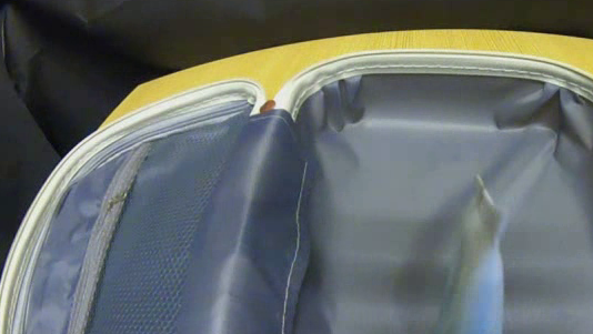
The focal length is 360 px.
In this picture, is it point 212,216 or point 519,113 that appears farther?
point 519,113

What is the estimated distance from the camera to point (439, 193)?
0.636ft

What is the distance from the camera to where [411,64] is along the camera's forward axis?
218mm

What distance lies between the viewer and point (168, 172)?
0.728 ft

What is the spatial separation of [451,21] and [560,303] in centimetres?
40.1

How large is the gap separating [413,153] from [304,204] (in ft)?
0.294

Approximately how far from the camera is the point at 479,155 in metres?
0.208

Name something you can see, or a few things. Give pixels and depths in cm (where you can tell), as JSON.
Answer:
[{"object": "blue tube", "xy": [466, 330]}, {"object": "open suitcase", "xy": [528, 69], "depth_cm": 19.0}]

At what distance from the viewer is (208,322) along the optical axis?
0.351ft

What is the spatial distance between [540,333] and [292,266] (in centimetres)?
12.3

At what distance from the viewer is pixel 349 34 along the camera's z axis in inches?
17.17

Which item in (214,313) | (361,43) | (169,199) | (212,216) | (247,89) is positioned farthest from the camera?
(361,43)

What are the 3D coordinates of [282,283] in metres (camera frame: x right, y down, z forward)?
(-0.008, 0.052, 0.137)

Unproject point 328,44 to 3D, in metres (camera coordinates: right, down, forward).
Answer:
(0.024, -0.174, 0.425)

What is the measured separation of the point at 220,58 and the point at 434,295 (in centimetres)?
46.6

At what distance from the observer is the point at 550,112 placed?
195 millimetres

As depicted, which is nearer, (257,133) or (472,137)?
(257,133)

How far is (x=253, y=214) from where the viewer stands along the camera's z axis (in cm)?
14.3
